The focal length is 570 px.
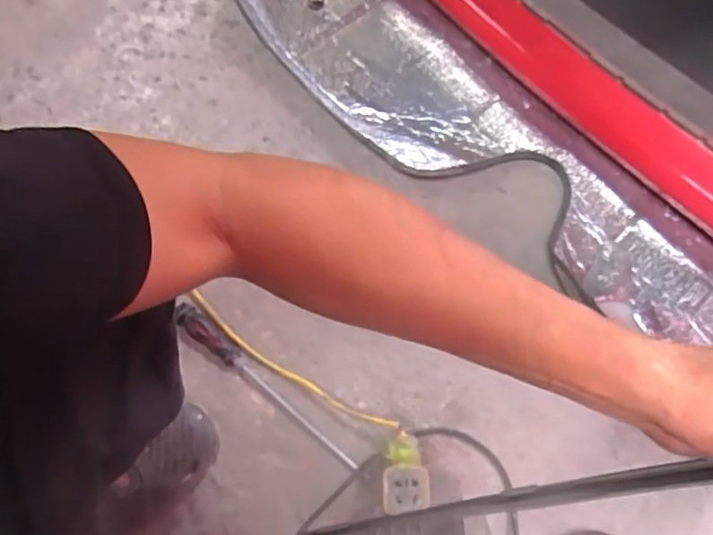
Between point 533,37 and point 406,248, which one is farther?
point 533,37

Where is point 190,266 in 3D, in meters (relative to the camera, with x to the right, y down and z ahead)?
(-0.086, -0.001, 0.303)

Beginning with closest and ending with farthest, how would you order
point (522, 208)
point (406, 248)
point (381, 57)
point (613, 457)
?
point (406, 248) < point (613, 457) < point (522, 208) < point (381, 57)

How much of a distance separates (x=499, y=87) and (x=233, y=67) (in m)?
0.391

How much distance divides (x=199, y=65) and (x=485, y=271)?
2.350 feet

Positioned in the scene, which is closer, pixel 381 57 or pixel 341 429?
pixel 341 429

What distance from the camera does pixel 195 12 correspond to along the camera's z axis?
90.5 centimetres

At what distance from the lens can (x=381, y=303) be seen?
307mm

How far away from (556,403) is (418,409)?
167mm

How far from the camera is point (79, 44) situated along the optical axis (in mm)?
872

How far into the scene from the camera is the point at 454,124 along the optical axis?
2.629 feet

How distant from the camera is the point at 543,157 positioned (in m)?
0.773

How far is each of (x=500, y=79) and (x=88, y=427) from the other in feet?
2.317

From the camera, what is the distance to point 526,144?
779mm

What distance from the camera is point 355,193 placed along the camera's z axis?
0.988 feet

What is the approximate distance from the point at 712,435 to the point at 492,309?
114 millimetres

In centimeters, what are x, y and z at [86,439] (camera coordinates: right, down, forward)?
(-16.5, 10.6, 36.2)

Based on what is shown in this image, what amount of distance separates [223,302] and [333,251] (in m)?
0.455

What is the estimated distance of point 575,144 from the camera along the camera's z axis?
0.781 m

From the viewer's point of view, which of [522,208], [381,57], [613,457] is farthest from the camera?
[381,57]

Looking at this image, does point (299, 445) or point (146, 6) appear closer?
point (299, 445)

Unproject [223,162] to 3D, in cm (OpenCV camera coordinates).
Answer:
(-7.1, -5.6, 31.2)

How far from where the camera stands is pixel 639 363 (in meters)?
0.267
